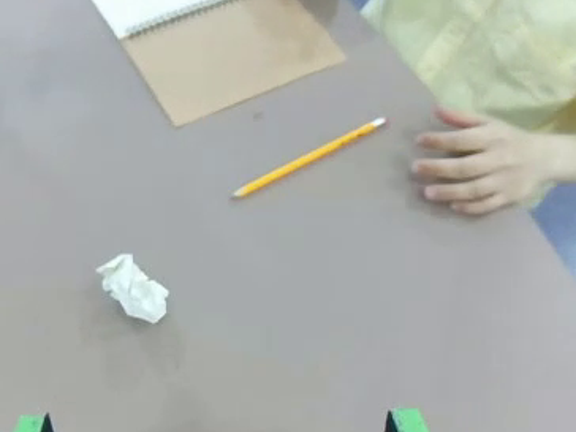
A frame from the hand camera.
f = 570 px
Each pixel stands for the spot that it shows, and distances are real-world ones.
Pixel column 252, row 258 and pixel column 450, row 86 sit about 36.1 centimeters from each other.
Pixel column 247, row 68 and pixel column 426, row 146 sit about 20.3 centimeters from each other.
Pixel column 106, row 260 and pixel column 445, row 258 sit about 30.3 centimeters from each other.
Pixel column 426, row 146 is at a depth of 51.9 centimeters.
